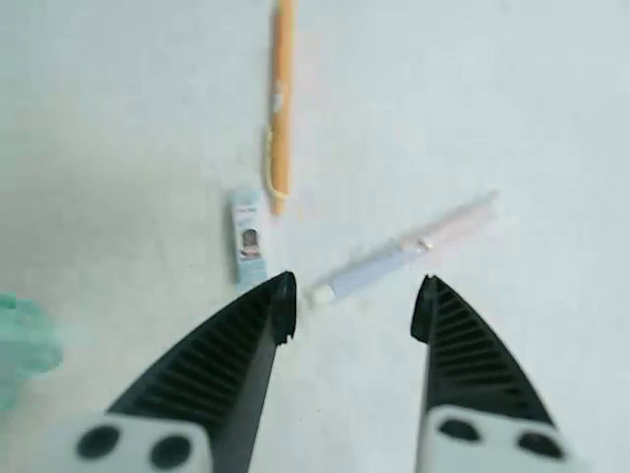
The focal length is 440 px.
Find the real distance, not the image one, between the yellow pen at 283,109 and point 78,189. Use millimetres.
Around 136 mm.
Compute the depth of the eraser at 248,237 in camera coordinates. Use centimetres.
Roughly 28.1 cm from the viewpoint.
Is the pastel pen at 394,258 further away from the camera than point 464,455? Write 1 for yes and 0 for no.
1
